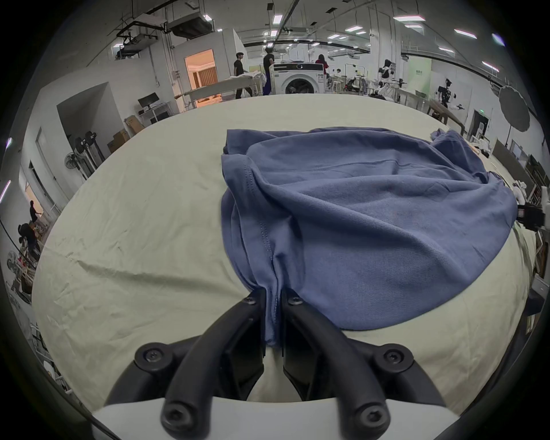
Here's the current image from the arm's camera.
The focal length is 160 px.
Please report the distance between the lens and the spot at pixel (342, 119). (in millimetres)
324 millimetres

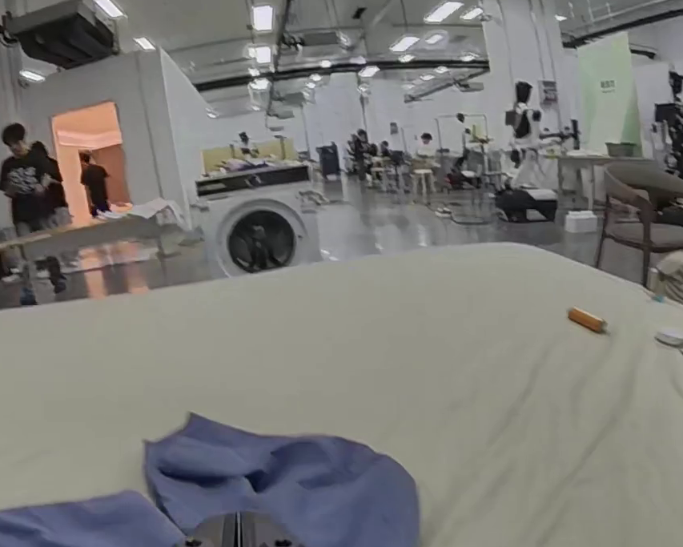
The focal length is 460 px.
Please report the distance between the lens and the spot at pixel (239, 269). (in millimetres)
2342 millimetres

